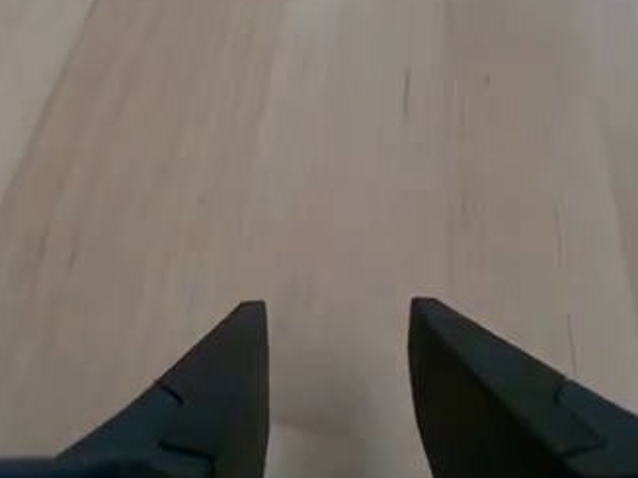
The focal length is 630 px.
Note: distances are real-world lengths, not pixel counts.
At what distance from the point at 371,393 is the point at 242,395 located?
0.057 m

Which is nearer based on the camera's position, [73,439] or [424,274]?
[73,439]

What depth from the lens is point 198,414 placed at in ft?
0.220

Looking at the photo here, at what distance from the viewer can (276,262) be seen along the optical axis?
133 mm

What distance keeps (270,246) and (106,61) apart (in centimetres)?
6.0

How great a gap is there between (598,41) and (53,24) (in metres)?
0.166

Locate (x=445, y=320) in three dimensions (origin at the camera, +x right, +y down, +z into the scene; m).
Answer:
(0.019, 0.012, 0.097)

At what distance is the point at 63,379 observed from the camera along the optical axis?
0.359ft

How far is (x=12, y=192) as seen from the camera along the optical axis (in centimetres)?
12.3

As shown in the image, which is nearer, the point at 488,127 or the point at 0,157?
the point at 0,157

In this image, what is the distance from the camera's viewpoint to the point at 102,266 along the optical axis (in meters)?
0.121

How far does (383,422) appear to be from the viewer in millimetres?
124

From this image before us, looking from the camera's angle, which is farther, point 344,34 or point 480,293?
point 344,34

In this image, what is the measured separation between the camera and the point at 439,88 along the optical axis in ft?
0.579

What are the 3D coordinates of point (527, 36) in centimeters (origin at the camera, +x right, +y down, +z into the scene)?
(6.4, -6.3, 20.1)

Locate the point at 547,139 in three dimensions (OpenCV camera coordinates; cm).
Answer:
(6.2, -2.7, 17.8)

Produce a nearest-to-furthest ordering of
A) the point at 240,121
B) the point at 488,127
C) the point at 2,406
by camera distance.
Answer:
the point at 2,406
the point at 240,121
the point at 488,127

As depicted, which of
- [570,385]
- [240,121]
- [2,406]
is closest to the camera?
[570,385]

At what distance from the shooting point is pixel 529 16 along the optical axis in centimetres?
20.7

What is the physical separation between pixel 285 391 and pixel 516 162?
0.090m

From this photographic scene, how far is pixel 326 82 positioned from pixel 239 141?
33mm

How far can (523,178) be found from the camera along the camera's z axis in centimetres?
16.7

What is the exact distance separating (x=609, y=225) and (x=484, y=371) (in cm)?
10.5
